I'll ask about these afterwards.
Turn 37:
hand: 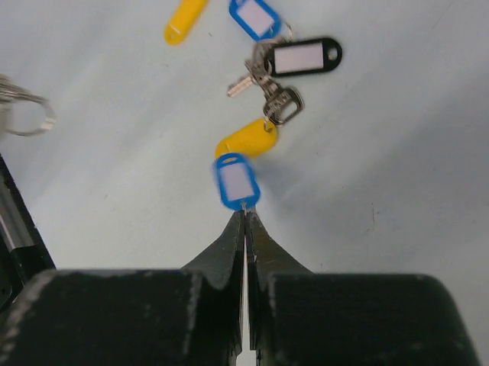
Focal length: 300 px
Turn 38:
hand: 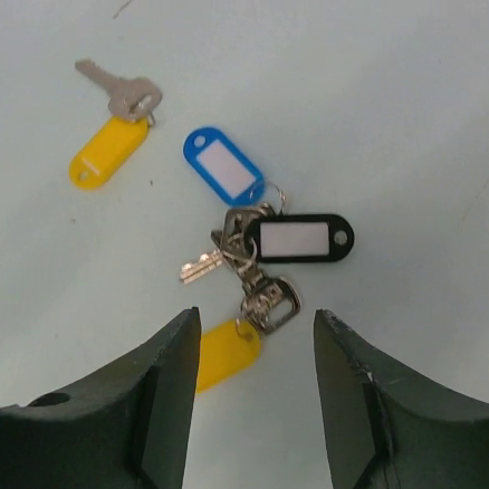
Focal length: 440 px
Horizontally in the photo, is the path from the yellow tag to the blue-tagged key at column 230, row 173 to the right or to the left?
Right.

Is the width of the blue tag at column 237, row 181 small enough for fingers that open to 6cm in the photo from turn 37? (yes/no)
Yes.

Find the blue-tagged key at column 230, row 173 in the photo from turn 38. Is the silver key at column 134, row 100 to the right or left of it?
Left.

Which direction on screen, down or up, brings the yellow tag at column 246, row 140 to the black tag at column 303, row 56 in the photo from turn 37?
Up.

